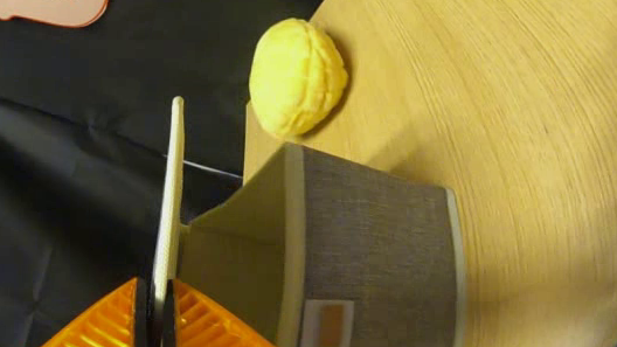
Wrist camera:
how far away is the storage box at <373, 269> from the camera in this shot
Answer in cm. 21.7 cm.
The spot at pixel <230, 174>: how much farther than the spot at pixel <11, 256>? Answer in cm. 51.2 cm.
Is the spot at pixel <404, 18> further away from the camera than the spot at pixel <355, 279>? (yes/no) Yes.
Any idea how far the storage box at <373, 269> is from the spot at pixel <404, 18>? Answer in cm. 37.2 cm.
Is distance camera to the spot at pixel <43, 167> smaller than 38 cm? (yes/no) No.
